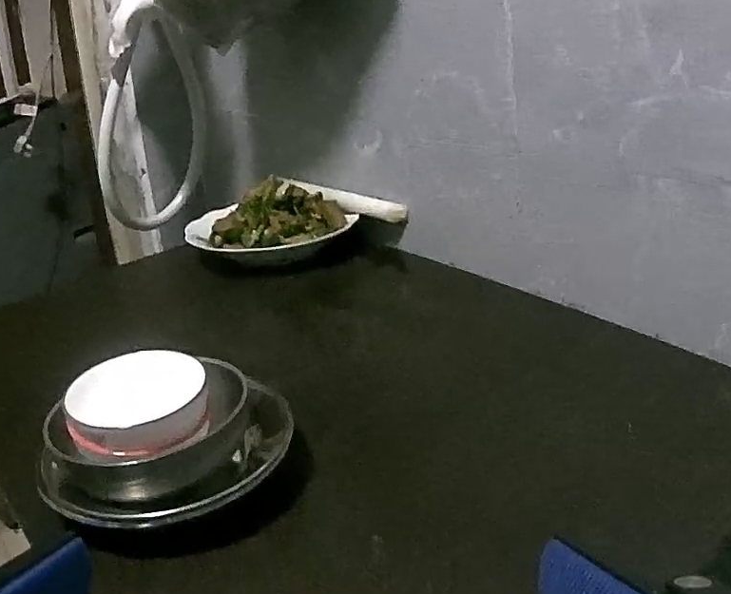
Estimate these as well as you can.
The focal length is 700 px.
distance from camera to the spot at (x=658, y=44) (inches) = 19.2
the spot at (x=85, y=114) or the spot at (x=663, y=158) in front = spot at (x=663, y=158)
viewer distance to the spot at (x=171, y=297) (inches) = 28.1
